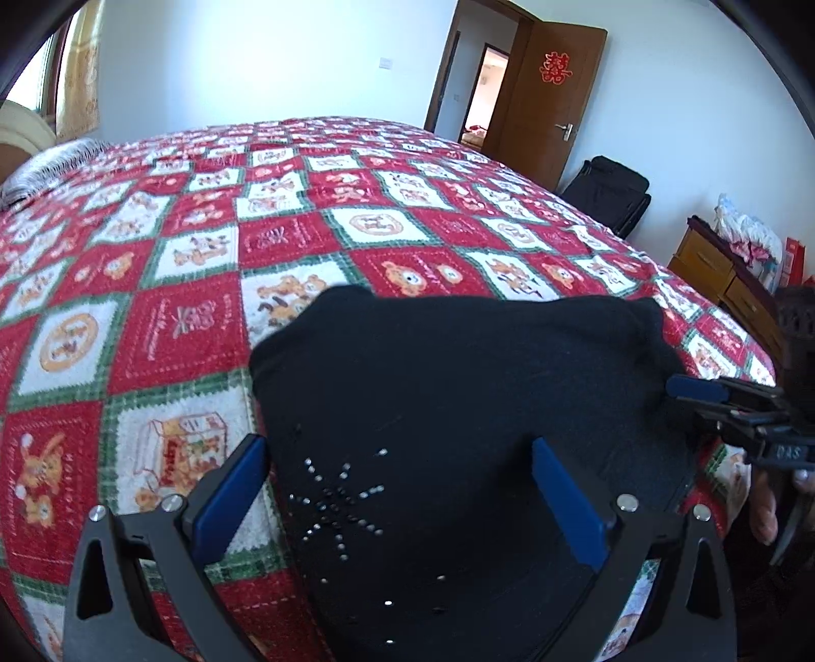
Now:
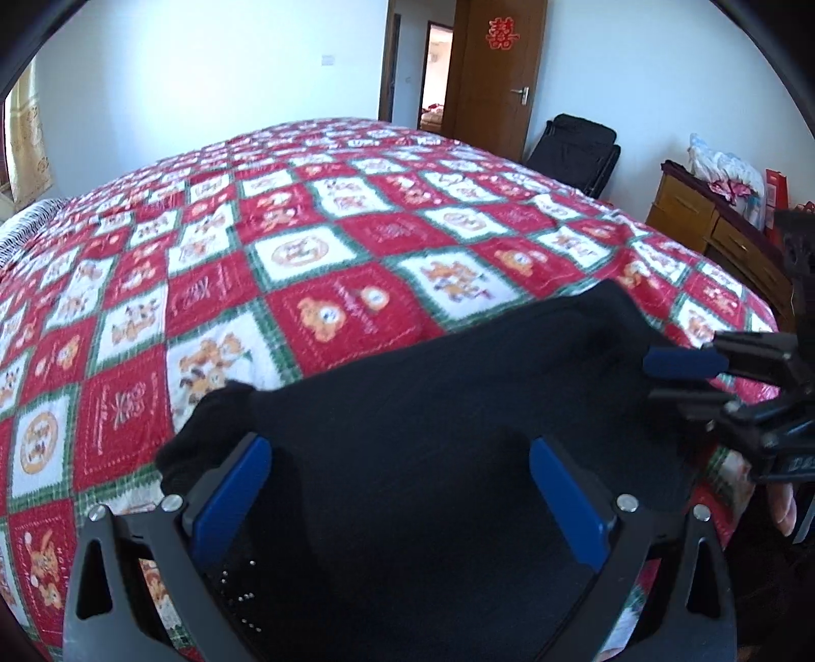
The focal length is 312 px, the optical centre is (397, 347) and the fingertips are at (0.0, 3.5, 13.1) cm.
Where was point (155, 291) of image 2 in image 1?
[223, 229]
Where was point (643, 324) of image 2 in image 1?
[662, 342]
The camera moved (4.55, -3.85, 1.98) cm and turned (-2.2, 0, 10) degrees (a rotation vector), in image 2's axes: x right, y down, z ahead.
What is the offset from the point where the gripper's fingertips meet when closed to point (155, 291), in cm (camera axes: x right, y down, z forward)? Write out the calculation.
Match in image 1: (223, 229)
Lens distortion: too large to triangulate
Depth ≈ 22.4 cm
Right of the camera ≈ -22.8 cm
Down from the camera ≈ -5.3 cm
From the fingertips = (right, down, depth) − fingertips = (-22.8, -5.3, 22.4) − (0.0, 3.5, 13.1) = (-22.8, -8.8, 9.3) cm
If I closed now, would that point be between the fingertips? no
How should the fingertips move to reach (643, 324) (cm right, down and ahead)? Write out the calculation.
Match in image 1: (662, 342)
Lens distortion: too large to triangulate
Depth ≈ 17.1 cm
Right of the camera ≈ 17.6 cm
Down from the camera ≈ -1.6 cm
From the fingertips = (right, down, depth) − fingertips = (17.6, -1.6, 17.1) − (0.0, 3.5, 13.1) = (17.6, -5.1, 4.0) cm
If I closed now, would that point be between the fingertips? no
